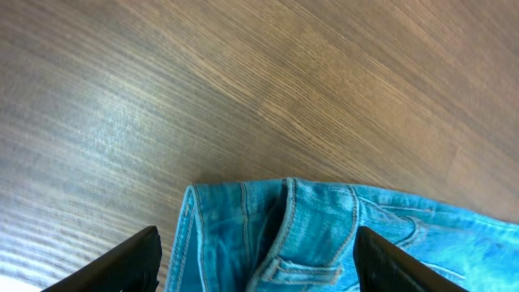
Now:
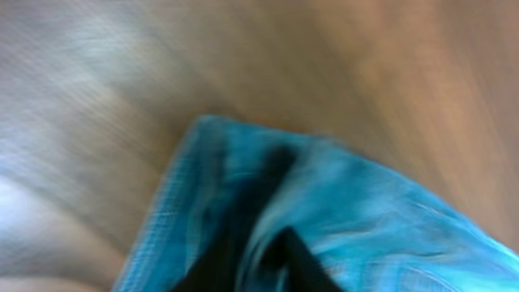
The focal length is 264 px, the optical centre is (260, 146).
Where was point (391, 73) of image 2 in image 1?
[303, 103]
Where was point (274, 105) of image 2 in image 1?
[197, 160]
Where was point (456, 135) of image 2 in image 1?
[401, 134]
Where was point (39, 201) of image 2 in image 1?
[22, 280]
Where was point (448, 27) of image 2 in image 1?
[350, 48]
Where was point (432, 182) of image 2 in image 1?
[391, 182]
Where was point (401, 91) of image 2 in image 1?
[320, 114]
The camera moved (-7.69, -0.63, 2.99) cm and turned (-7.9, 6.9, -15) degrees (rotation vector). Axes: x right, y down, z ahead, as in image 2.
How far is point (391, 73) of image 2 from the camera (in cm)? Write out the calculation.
Match in image 1: (303, 103)
Lens distortion: small
With the camera's turn undone = (303, 103) rotated by (7.9, -6.9, 15) degrees = (286, 75)
Shift in x = 286 − 391 = -105 px
Pixels from centre = 286 − 260 = 26 px
Depth = (focal length × move right − pixels from centre × move ahead) ÷ shift = (264 × (-7.69) − 26 × 2.99) ÷ (-105) = (-2030.16 − 77.74) ÷ (-105) = -2107.9 ÷ (-105) = 20.1 cm
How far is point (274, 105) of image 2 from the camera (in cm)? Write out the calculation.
Match in image 1: (197, 160)
Lens distortion: small
With the camera's turn undone = (197, 160) rotated by (7.9, -6.9, 15) degrees = (165, 102)
Shift in x = 165 − 274 = -109 px
Pixels from centre = 165 − 260 = -95 px
Depth = (focal length × move right − pixels from centre × move ahead) ÷ shift = (264 × (-7.69) − (-95) × 2.99) ÷ (-109) = (-2030.16 − (-284.05)) ÷ (-109) = -1746.11 ÷ (-109) = 16.0 cm
